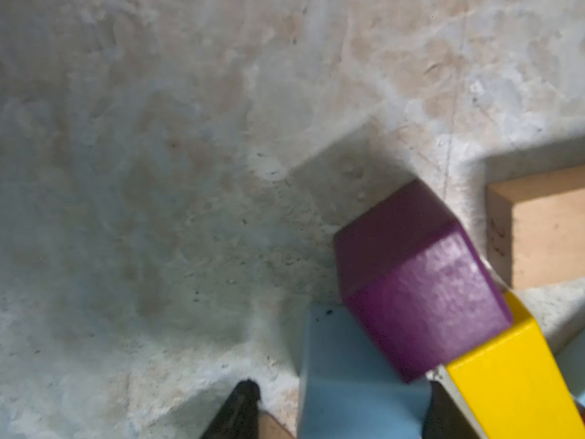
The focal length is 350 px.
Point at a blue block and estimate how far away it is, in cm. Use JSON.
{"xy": [331, 363], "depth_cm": 8.5}
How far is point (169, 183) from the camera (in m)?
0.093
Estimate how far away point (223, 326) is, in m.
0.109
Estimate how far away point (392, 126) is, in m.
0.092
